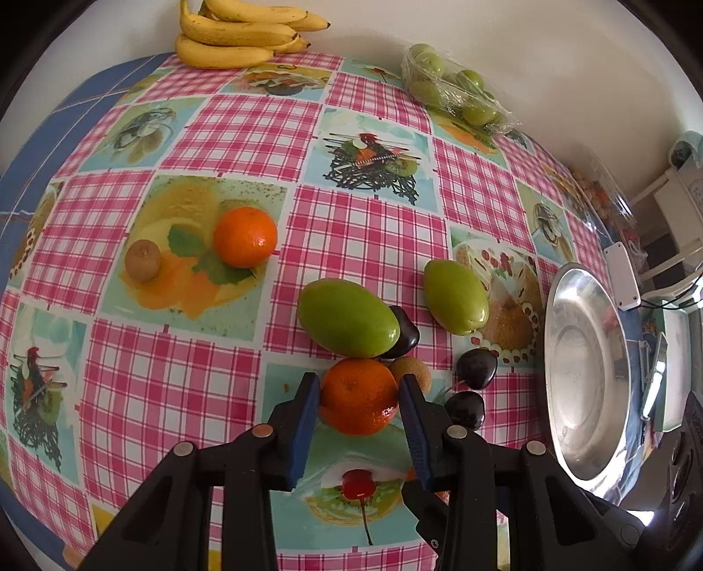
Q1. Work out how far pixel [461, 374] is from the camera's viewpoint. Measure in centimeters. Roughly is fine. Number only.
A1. 16

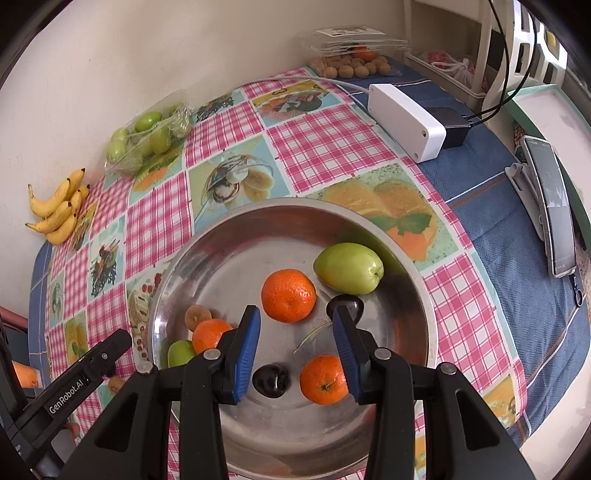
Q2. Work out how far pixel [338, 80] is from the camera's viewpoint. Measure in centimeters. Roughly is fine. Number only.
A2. 29

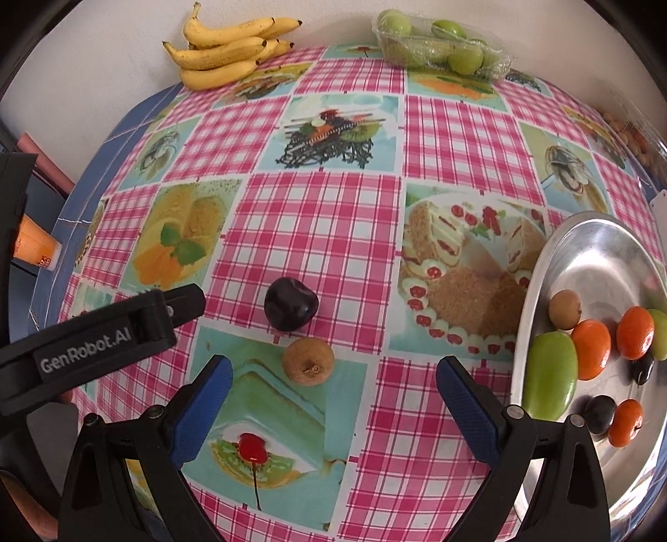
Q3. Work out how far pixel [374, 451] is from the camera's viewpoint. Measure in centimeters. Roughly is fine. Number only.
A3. 12

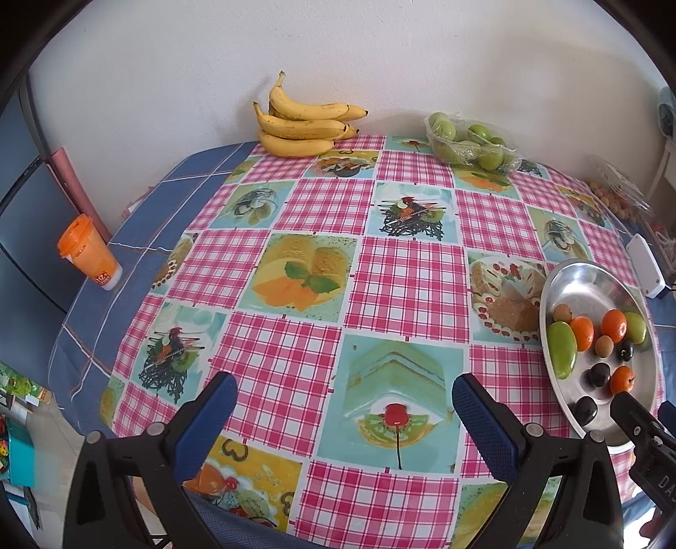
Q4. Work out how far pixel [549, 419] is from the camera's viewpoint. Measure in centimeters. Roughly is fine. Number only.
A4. 16

